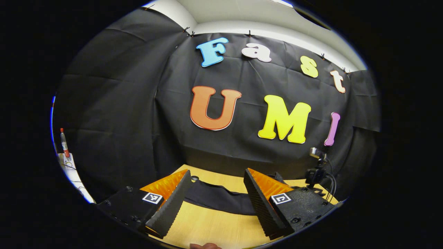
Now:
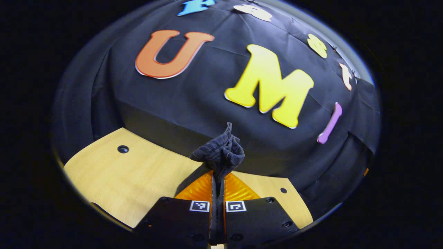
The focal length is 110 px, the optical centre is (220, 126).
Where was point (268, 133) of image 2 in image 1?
[288, 151]
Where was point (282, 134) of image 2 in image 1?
[296, 148]
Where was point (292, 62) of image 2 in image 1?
[293, 98]
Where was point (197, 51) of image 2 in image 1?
[235, 108]
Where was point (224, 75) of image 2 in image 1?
[255, 122]
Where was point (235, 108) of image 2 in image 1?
[265, 141]
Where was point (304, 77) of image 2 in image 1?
[303, 107]
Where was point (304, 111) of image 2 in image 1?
[308, 129]
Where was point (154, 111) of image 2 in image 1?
[214, 150]
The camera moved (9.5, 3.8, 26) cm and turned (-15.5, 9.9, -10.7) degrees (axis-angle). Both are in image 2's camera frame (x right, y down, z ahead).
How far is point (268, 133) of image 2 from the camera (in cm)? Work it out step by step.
In image 1: (288, 151)
Lens distortion: too large to triangulate
Depth by eye ~ 40.9 cm
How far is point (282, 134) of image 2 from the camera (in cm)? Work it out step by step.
In image 1: (296, 148)
Lens distortion: too large to triangulate
Depth by eye ~ 41.3 cm
